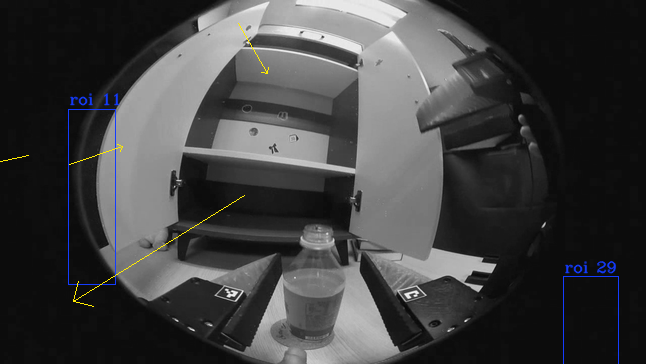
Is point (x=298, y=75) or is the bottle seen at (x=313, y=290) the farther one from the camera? point (x=298, y=75)
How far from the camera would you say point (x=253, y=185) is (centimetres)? 55.0cm
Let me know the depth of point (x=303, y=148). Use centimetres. 65.0cm
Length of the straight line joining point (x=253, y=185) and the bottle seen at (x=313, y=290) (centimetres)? 51.6cm
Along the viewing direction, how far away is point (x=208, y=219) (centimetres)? 35.9cm
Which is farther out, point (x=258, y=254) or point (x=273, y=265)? point (x=258, y=254)
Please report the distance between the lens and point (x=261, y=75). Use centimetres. 47.8cm
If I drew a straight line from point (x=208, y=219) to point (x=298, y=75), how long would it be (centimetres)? 65.3cm
